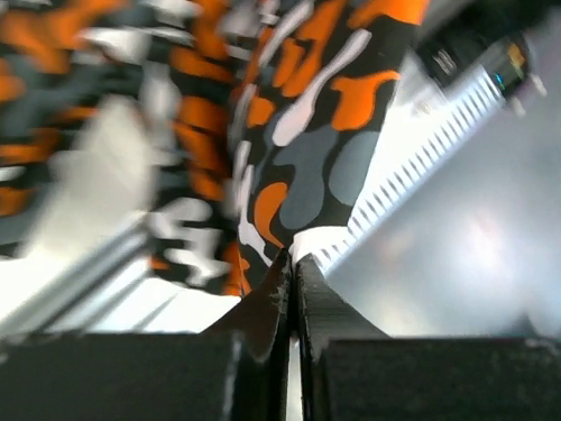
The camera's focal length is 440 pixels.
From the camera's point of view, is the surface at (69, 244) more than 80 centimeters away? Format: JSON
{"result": false}

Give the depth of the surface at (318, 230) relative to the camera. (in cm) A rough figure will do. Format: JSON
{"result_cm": 14}

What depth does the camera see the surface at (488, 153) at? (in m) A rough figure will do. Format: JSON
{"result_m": 0.49}

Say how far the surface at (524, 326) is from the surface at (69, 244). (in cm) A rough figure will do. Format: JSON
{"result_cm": 52}

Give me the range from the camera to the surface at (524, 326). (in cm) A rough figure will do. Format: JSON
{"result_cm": 54}

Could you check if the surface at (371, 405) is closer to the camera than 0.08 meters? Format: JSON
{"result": true}

